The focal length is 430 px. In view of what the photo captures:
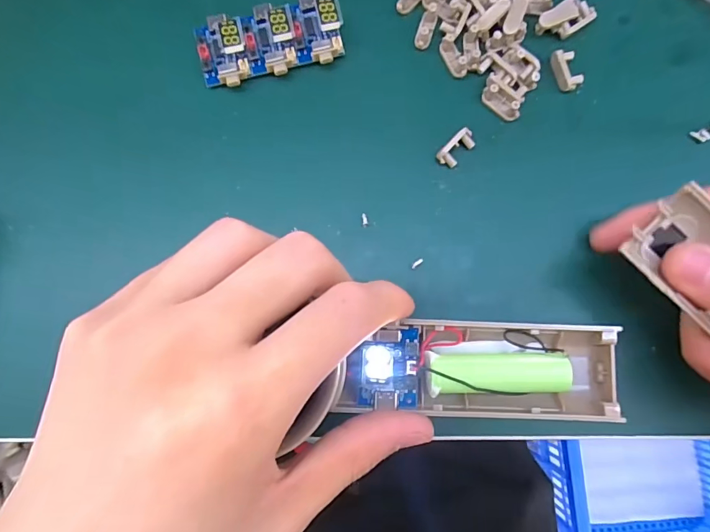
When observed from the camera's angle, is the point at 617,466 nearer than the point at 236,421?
No

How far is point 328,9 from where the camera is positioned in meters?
0.195

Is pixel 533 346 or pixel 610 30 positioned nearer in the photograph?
pixel 533 346

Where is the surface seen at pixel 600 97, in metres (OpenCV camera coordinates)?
(0.115, -0.078, 0.202)

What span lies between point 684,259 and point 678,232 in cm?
1.3

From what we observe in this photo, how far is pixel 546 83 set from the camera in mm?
203

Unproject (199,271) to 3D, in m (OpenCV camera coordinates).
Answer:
(-0.043, 0.002, 0.121)

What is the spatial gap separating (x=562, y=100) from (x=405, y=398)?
0.510 ft

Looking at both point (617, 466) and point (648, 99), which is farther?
point (617, 466)

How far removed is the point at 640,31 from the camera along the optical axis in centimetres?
20.6

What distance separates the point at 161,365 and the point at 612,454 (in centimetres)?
103.2

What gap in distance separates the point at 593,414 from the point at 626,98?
14.7cm

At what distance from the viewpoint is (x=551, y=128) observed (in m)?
0.201

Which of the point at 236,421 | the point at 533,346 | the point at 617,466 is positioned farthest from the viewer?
the point at 617,466

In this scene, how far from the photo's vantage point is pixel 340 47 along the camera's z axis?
202 mm

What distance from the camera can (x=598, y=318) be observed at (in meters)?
0.187

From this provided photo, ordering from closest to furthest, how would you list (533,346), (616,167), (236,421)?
(236,421) < (533,346) < (616,167)

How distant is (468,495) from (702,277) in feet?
0.782

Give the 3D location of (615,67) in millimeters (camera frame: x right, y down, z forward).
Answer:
(123, -93, 204)

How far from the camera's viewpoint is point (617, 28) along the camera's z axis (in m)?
0.207

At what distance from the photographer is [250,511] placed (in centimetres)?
11.3

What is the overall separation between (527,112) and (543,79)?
0.059 ft

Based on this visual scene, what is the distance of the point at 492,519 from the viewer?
0.307 meters
